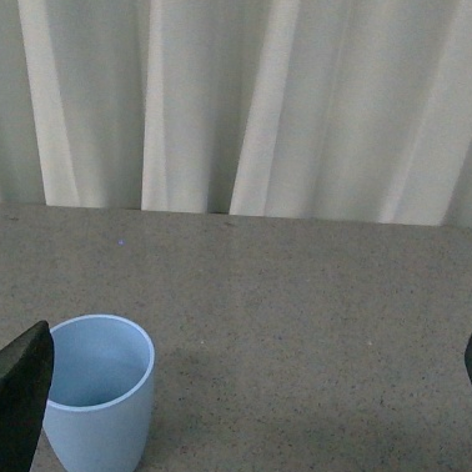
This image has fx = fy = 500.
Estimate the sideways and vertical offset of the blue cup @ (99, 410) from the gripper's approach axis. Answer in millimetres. Left: 70 millimetres, down: 157 millimetres
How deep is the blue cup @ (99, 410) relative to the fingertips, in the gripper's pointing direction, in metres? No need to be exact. ~0.12 metres
